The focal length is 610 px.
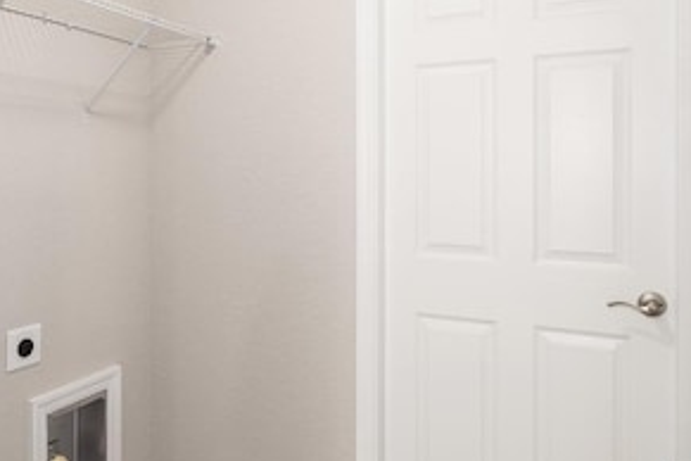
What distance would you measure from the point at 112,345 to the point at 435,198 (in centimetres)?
129

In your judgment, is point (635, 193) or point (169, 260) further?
point (169, 260)

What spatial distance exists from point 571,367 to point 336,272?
0.77 m

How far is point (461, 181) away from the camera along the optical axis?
2000mm

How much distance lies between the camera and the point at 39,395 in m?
1.91

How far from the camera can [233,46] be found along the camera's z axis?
219 cm

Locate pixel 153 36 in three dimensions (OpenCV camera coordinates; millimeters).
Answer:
(-774, -775, 2296)

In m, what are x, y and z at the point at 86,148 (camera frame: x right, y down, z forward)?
(-0.93, -0.30, 2.06)

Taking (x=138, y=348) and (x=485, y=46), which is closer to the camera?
(x=485, y=46)

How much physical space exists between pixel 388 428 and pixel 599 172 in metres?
1.07

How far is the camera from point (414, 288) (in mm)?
2097

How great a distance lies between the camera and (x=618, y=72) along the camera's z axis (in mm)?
1808

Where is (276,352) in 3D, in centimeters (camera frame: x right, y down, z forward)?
(-26, 43, 223)

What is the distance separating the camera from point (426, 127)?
79.8 inches

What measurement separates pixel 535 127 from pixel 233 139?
1043 millimetres

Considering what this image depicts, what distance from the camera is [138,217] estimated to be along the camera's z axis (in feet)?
7.65

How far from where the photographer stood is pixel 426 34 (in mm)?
1999

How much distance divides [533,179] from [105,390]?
165 centimetres

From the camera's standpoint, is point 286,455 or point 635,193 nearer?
point 635,193

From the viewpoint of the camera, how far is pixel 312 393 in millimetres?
2189

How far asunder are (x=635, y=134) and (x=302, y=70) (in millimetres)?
1053
